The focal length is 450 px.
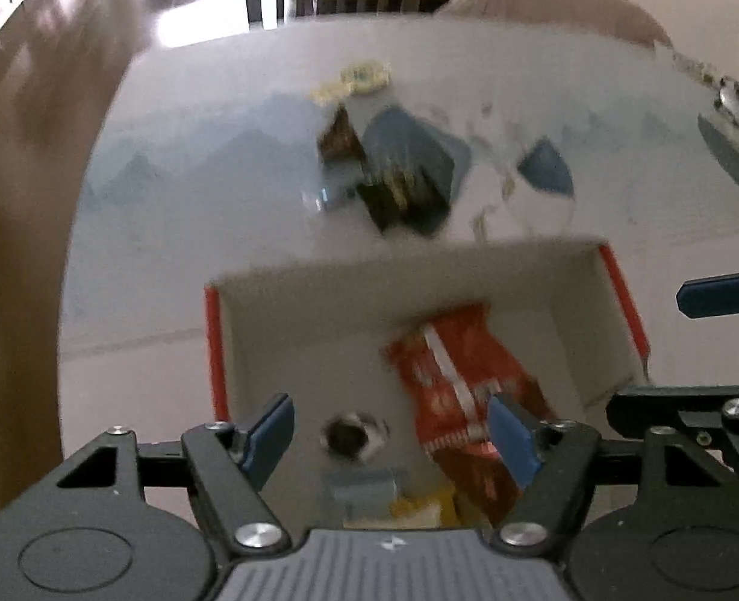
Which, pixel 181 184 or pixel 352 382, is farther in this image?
pixel 181 184

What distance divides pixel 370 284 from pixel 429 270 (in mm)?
41

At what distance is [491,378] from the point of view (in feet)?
1.04

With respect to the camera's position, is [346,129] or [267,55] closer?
[346,129]

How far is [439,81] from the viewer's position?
53.6 cm

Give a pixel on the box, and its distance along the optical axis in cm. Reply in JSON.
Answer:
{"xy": [397, 279], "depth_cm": 30.1}

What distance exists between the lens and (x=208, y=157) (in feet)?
1.46

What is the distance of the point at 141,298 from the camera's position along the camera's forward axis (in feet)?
1.21

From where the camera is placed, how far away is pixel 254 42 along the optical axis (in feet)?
1.80

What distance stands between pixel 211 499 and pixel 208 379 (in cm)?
29.2

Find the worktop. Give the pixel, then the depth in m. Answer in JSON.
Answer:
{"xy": [168, 267], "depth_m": 0.384}

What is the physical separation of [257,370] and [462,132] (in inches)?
13.70

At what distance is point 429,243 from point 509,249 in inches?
5.13

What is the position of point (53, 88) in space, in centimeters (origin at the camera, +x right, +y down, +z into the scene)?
(-156.0, -101.9, 161.8)

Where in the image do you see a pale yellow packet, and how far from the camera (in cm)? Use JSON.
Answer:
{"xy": [358, 77], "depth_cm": 50.9}

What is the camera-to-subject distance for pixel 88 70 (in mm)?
1681

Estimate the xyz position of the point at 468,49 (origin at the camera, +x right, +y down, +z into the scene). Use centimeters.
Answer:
(14.3, -37.1, 58.2)

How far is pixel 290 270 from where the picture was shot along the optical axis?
26.9 centimetres

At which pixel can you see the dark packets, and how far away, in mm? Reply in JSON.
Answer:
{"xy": [397, 176], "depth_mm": 410}

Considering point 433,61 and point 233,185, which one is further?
point 433,61

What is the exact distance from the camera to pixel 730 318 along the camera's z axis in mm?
411
